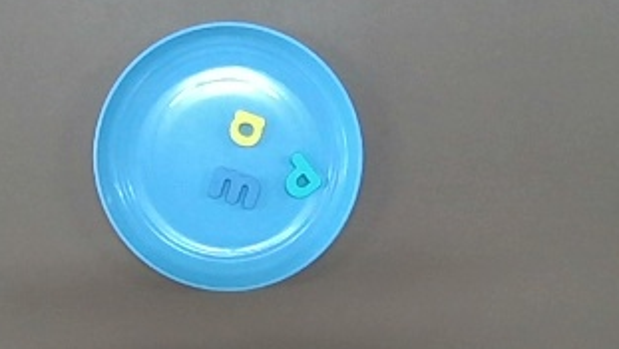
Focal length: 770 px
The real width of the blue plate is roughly 19.6 centimetres.
